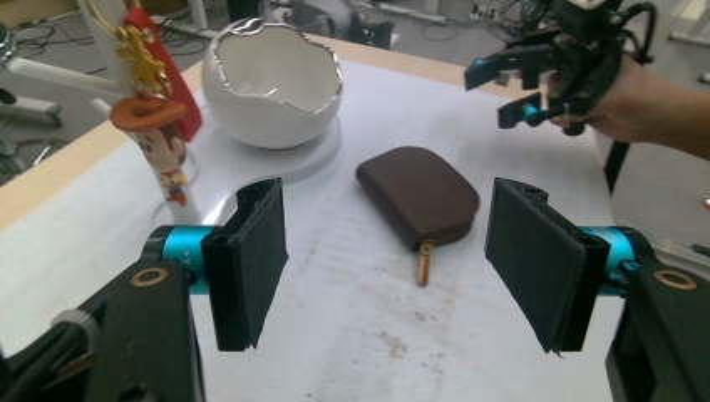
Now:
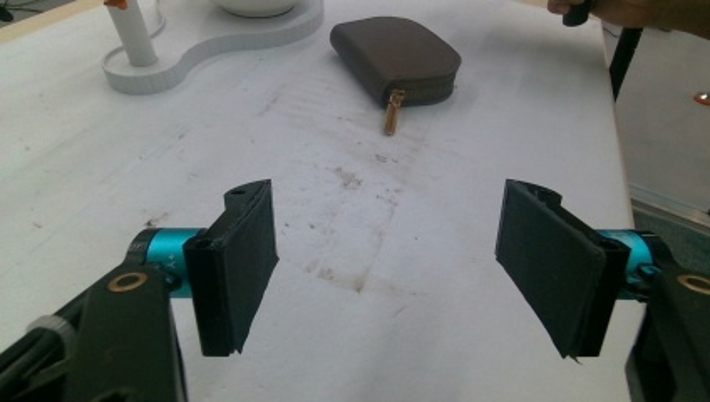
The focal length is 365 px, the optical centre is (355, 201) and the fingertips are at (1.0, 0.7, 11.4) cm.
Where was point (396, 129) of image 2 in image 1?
[429, 279]
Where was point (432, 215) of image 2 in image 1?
[476, 382]
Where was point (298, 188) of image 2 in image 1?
[351, 361]
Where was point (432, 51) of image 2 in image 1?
[453, 191]
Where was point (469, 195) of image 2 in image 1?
[505, 353]
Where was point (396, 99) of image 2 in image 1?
[427, 248]
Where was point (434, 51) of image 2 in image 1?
[455, 190]
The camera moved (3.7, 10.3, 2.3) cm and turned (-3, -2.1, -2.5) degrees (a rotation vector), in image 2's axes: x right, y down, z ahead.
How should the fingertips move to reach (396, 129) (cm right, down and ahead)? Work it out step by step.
In image 1: (429, 279)
Lens distortion: small
Without the rotation = (429, 279) rotated by (3, 2.1, 2.5) degrees = (439, 263)
Parallax in y = 263 - 129 = 134 px
Pixels from centre = 263 - 201 = 62 px
Depth = (focal length × move down - pixels from centre × move ahead) / parallax = (365 × 10.3 - 62 × 2.3) / 134 = (3759.5 - 142.6) / 134 = 3616.9 / 134 = 27.0 cm
Right of the camera = (x - centre x) × depth / focal length = (396 - 355) × 27.0 / 365 = 3.0 cm
Down from the camera = (y - centre y) × depth / focal length = (129 - 201) × 27.0 / 365 = -5.3 cm
From the fingertips = (right, down, depth) - fingertips = (3.0, -5.3, 27.0) - (1.0, 0.7, 11.4) = (2.0, -6.0, 15.6) cm
Between the fingers? no
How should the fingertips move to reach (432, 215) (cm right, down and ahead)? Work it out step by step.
In image 1: (476, 382)
Lens distortion: small
Without the rotation = (476, 382) rotated by (3, 2.1, 2.5) degrees = (480, 366)
Parallax in y = 366 - 215 = 151 px
Pixels from centre = 366 - 201 = 165 px
Depth = (focal length × move down - pixels from centre × move ahead) / parallax = (365 × 10.3 - 165 × 2.3) / 151 = (3759.5 - 379.5) / 151 = 3380 / 151 = 22.4 cm
Right of the camera = (x - centre x) × depth / focal length = (432 - 355) × 22.4 / 365 = 4.7 cm
Down from the camera = (y - centre y) × depth / focal length = (215 - 201) × 22.4 / 365 = 0.9 cm
From the fingertips = (right, down, depth) - fingertips = (4.7, 0.9, 22.4) - (1.0, 0.7, 11.4) = (3.7, 0.2, 11.0) cm
Between the fingers? no
